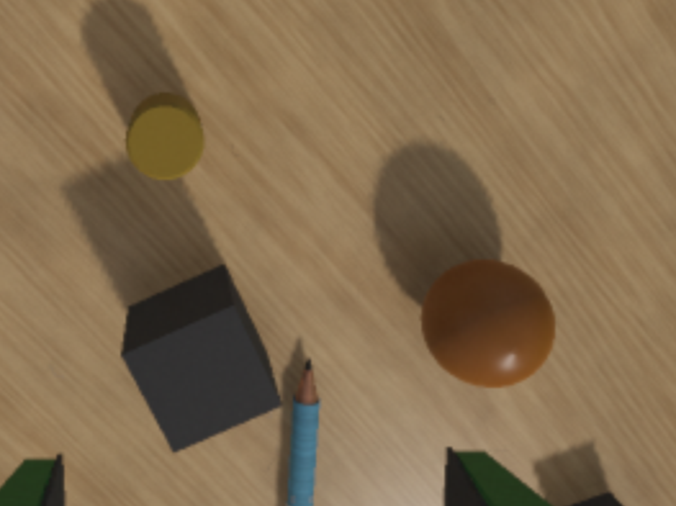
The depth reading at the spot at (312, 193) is 10.4 inches.
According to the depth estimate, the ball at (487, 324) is 9.8 inches from the camera.
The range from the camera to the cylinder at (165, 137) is 8.6 inches.
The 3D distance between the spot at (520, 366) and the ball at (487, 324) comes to 0.7 inches.
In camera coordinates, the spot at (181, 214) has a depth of 10.1 inches.
